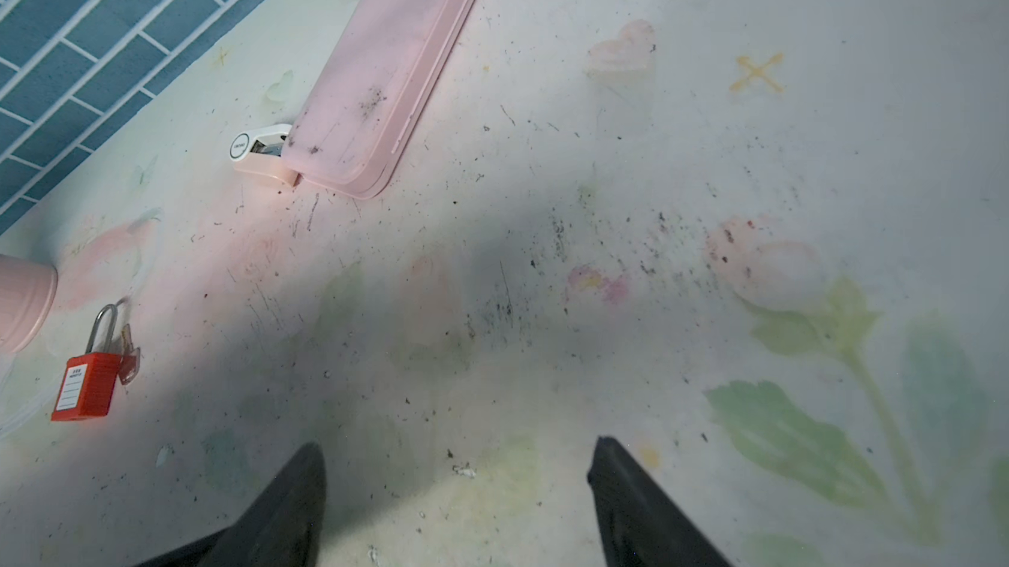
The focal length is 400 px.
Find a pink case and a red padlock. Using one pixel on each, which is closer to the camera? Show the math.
Pink case: pixel (352, 129), depth ≈ 26.2 cm
Red padlock: pixel (92, 371), depth ≈ 31.8 cm
Depths: 26.2 < 31.8
Closer to the camera: pink case
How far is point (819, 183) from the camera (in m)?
0.170
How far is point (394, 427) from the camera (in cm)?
21.3
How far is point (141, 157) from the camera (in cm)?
45.4
